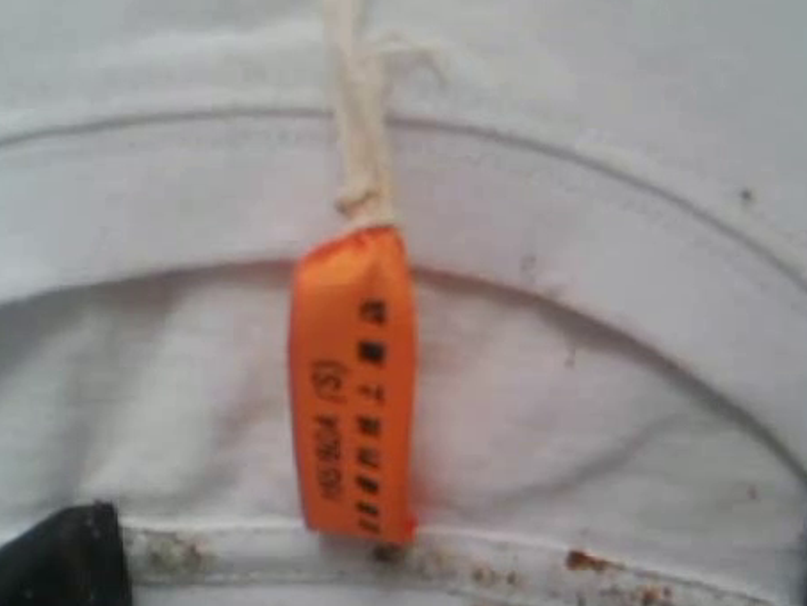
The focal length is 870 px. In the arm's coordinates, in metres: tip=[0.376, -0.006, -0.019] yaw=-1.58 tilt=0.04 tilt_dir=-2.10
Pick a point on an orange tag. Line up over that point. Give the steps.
Orange tag: at (360, 387)
Spot straight below the gripper: (467, 531)
Gap right in the picture ≈ -0.013 m
Gap up in the picture ≈ 0.028 m
Picture right, in the arm's axes = (cos(yaw), sin(yaw)) = (cos(-1.58), sin(-1.58)) = (-0.009, -1.000)
Picture up, in the arm's axes = (-sin(yaw), cos(yaw)) = (1.000, -0.009)
Move = gap right * picture right + gap up * picture up = -0.013 * (-0.009, -1.000) + 0.028 * (1.000, -0.009) = (0.028, 0.013) m
Goal = tip + move = (0.376, -0.006) + (0.028, 0.013) = (0.404, 0.007) m
Length of the move = sqrt(0.028^2 + 0.013^2) = 0.031 m
Already lined up (within 0.02 m)? 0.031 >= 0.02, so no
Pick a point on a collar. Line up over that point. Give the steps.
Collar: at (640, 229)
Spot straight below the gripper: (467, 531)
Gap right in the picture ≈ 0.023 m
Gap up in the picture ≈ 0.044 m
Picture right, in the arm's axes = (cos(yaw), sin(yaw)) = (cos(-1.58), sin(-1.58)) = (-0.009, -1.000)
Picture up, in the arm's axes = (-sin(yaw), cos(yaw)) = (1.000, -0.009)
Move = gap right * picture right + gap up * picture up = 0.023 * (-0.009, -1.000) + 0.044 * (1.000, -0.009) = (0.044, -0.023) m
Goal = tip + move = (0.376, -0.006) + (0.044, -0.023) = (0.420, -0.029) m
Length of the move = sqrt(0.044^2 + (-0.023)^2) = 0.050 m
Already lined up (within 0.02 m)? 0.050 >= 0.02, so no
